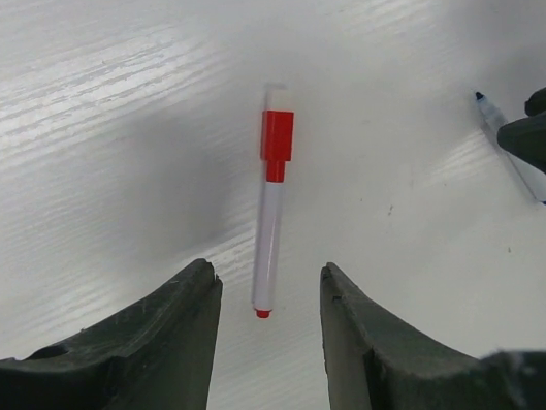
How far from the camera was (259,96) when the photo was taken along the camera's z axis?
217 mm

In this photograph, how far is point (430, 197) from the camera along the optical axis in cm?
25.1

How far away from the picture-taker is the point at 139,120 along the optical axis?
8.07 inches

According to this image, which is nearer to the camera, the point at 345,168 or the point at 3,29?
the point at 3,29

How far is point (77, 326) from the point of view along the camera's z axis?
8.41 inches

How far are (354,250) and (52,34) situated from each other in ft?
0.579

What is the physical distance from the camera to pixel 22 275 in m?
0.203

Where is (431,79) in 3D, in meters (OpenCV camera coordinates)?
(0.085, -0.067, 0.239)

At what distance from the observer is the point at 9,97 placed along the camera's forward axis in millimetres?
190

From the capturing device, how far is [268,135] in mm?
212

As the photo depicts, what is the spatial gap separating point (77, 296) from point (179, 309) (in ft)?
0.443

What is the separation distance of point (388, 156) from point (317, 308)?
91 millimetres

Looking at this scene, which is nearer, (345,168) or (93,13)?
(93,13)

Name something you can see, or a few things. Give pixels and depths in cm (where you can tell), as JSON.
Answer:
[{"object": "blue-tipped pen", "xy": [534, 183]}, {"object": "whitish pen", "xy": [267, 237], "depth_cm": 22.7}, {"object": "red pen cap", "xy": [277, 142], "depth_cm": 21.2}]

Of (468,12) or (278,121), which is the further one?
(468,12)

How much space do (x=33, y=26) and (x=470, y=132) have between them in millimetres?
222

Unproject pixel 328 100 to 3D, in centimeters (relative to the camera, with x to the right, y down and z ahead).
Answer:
(2.8, -5.2, 22.6)

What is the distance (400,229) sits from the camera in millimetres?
250
